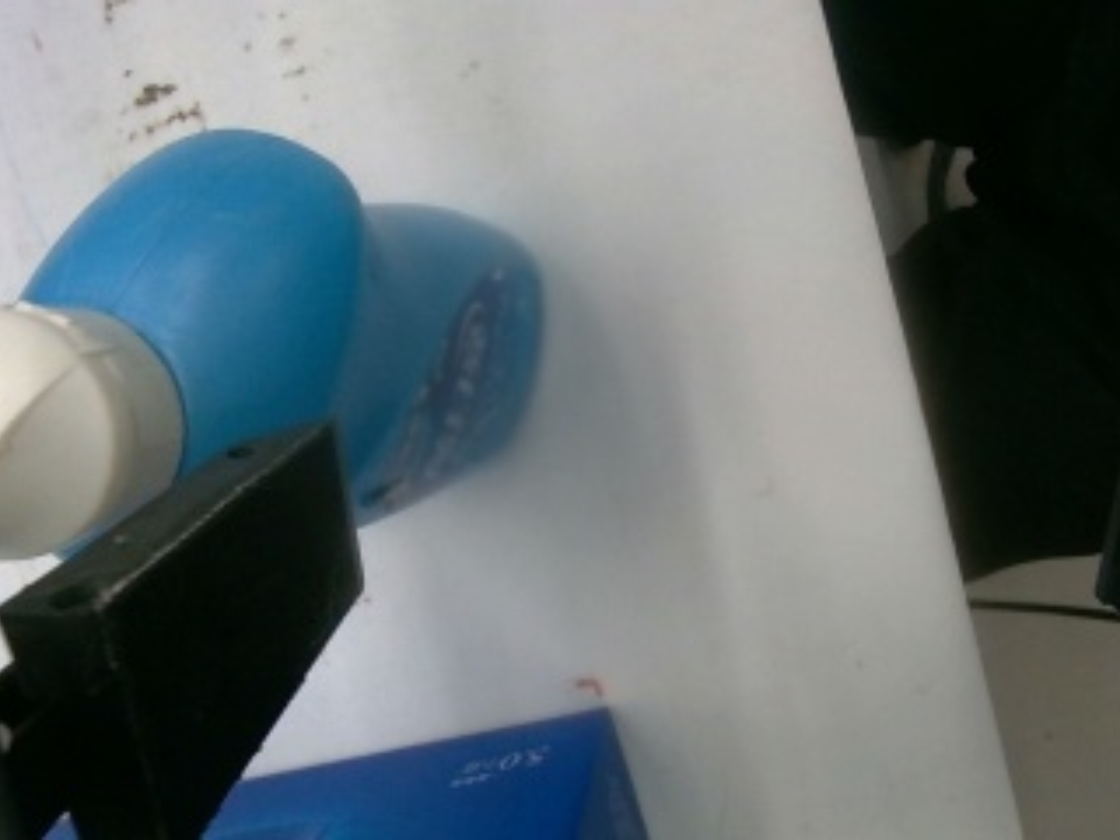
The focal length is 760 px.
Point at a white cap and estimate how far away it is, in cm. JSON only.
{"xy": [47, 404], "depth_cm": 9.1}
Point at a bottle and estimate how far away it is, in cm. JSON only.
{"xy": [246, 306], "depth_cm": 11.6}
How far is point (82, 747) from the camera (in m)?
0.06
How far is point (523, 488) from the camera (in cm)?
28.3
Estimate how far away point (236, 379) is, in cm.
11.4
